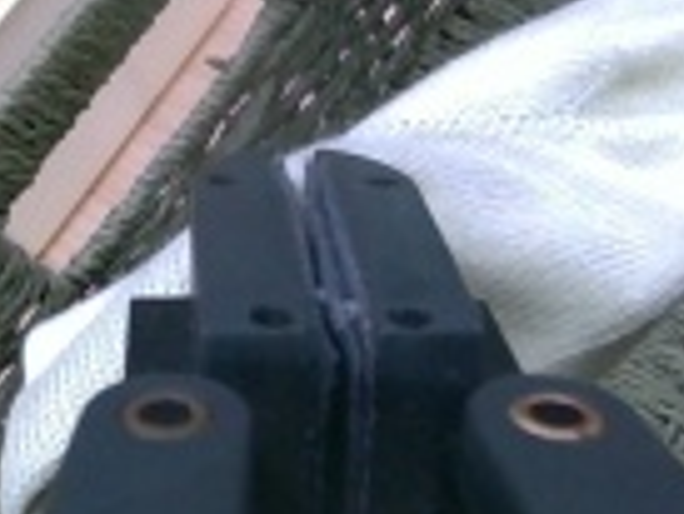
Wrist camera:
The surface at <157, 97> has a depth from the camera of 33.8 cm.
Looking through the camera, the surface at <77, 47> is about 20.5 cm away.
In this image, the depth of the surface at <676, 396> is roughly 25.0 cm.
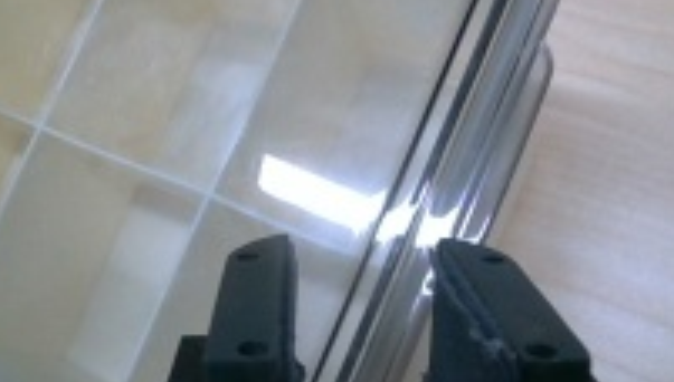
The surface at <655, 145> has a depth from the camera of 18.5 cm.
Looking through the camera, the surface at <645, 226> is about 18.1 cm away.
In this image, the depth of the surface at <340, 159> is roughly 20.8 cm.
